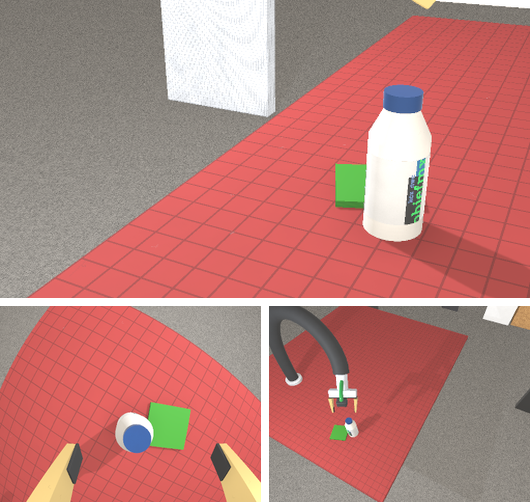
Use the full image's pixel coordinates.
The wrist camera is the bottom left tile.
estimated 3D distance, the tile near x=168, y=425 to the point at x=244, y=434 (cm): 19.1
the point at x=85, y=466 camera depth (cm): 28.0
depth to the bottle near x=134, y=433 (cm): 16.7
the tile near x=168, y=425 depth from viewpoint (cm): 28.4
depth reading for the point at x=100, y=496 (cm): 28.0
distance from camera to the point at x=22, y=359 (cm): 27.7
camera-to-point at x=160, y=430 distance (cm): 28.3
